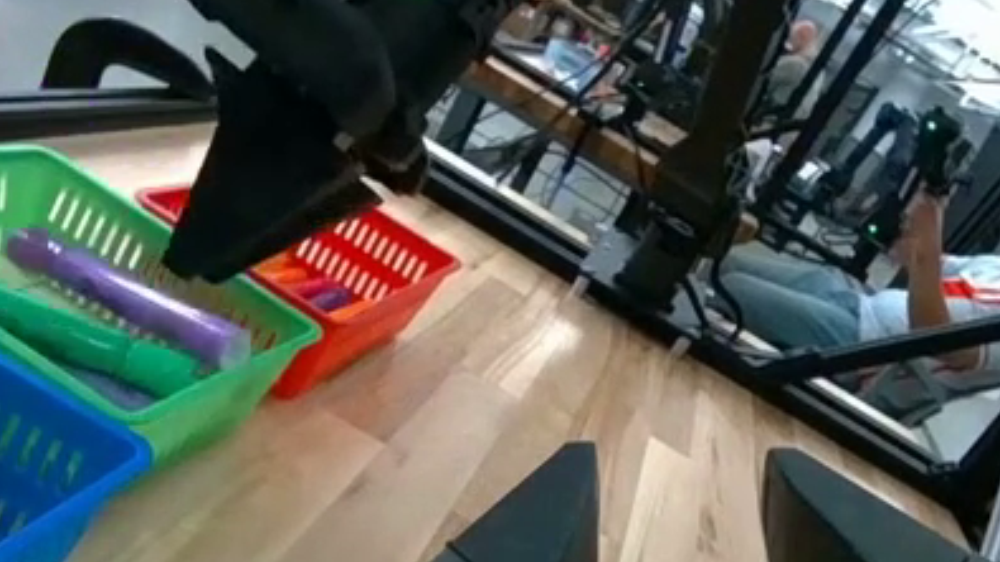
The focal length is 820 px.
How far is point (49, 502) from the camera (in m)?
0.246
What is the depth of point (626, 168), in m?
1.702
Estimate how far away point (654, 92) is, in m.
1.901
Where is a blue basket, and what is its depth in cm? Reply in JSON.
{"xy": [39, 456], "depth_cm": 24.3}
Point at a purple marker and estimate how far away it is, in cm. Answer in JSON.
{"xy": [218, 343], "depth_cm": 32.0}
